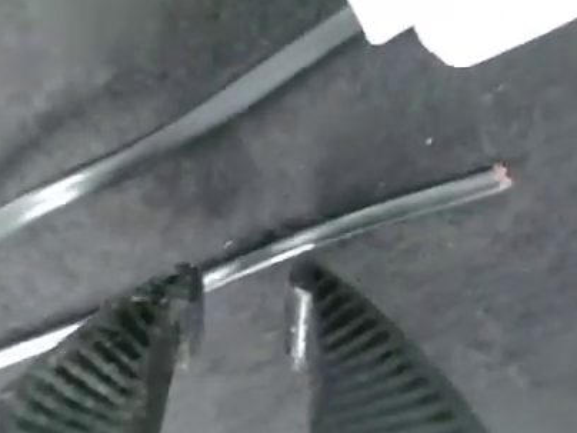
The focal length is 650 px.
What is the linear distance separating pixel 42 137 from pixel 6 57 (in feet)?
0.05

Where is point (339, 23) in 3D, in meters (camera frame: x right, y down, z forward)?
(0.009, -0.033, 0.112)

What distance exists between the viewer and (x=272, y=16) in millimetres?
113

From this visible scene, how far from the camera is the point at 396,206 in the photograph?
0.453 feet

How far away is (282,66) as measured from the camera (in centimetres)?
11.6

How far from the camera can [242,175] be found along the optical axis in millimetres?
131

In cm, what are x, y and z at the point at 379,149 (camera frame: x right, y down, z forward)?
(1.8, -1.3, 13.1)

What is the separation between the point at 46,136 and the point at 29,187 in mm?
13

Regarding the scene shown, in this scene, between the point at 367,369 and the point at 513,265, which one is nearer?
the point at 367,369

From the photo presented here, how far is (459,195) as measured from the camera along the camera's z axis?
0.451ft

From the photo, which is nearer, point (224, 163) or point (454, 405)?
point (454, 405)

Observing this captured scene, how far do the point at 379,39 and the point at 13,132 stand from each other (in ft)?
0.23

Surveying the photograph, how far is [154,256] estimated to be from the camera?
0.462 feet

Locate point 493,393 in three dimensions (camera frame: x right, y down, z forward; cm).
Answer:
(5.3, 4.6, 17.4)

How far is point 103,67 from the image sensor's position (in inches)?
4.55

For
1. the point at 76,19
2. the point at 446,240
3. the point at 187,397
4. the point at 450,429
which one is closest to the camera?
the point at 450,429

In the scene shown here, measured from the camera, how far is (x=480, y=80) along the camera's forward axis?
12.4 centimetres

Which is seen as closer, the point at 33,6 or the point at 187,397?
the point at 33,6

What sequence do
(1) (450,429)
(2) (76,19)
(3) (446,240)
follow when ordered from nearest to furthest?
1. (1) (450,429)
2. (2) (76,19)
3. (3) (446,240)

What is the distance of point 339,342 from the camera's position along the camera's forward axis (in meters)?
0.11

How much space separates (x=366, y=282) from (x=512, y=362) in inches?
1.83

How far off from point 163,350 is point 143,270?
3.6cm

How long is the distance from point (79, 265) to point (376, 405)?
76 mm
